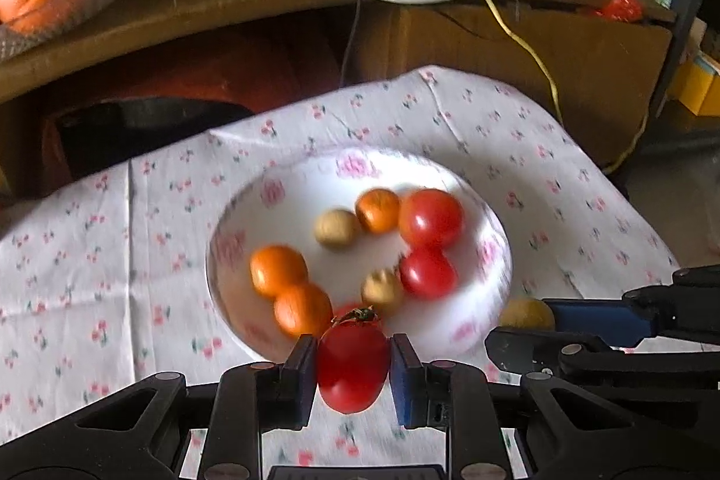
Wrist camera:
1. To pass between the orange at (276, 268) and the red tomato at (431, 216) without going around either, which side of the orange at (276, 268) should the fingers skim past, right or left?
Right.
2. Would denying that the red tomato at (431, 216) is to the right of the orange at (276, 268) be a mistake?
Yes.
